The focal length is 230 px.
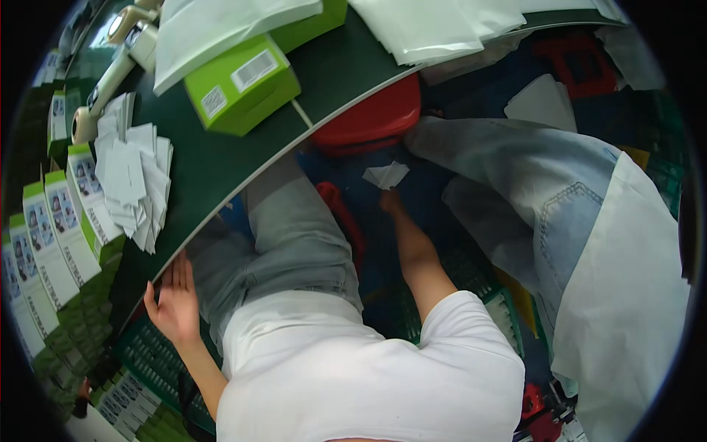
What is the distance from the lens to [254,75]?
100 millimetres

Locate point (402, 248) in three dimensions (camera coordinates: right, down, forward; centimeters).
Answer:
(10.5, 4.3, 46.5)

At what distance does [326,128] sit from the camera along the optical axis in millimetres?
420

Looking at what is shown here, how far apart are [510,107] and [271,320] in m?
1.15

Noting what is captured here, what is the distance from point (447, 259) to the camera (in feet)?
3.11

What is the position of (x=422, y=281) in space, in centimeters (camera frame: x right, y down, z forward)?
(11.3, 8.5, 34.1)

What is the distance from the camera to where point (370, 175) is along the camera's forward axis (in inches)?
35.19

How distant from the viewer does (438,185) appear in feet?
2.91

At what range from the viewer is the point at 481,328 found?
0.20 metres

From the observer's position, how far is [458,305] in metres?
0.25

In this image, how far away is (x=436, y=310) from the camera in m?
0.27

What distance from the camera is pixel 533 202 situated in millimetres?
233

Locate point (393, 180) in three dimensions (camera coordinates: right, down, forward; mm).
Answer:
(172, -191, 900)
